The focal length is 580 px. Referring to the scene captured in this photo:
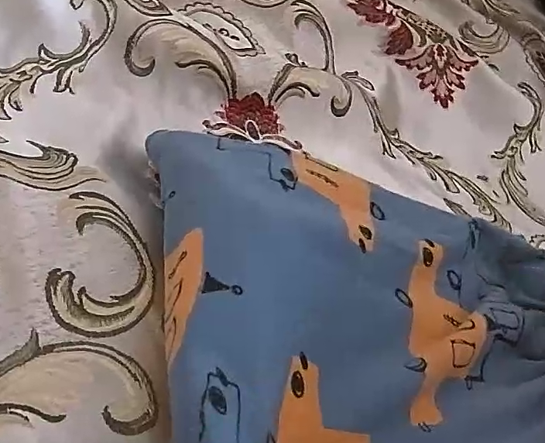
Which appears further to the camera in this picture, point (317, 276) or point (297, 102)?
point (297, 102)

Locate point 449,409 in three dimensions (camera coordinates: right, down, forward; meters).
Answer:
(0.070, 0.068, 0.205)

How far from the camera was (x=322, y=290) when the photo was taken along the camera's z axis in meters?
0.21

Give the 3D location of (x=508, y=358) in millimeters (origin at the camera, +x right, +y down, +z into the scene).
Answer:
(104, 54, 229)

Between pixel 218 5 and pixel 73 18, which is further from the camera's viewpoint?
pixel 218 5

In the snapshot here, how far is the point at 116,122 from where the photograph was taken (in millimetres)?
316

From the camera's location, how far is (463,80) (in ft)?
1.60

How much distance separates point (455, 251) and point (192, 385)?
0.16 metres

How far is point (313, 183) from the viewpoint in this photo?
0.821 feet

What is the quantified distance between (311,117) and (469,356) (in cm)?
21.8

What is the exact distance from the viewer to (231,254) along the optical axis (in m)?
0.20

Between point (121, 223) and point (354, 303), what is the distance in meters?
0.10

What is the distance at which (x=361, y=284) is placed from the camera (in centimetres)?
22.3

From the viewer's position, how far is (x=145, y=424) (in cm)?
17.2

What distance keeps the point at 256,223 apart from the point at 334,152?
7.71 inches

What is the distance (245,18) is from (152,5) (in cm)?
9.2

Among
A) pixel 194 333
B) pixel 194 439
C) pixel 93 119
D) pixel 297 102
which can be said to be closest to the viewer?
pixel 194 439

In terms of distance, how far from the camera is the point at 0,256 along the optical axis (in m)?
0.20

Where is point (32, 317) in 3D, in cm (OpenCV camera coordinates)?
(-8.4, 3.2, 18.7)

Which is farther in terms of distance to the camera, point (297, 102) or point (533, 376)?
point (297, 102)

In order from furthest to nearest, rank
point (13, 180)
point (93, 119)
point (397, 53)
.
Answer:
point (397, 53) → point (93, 119) → point (13, 180)

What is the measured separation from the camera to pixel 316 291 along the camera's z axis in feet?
0.68

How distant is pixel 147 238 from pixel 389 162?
23.2 cm
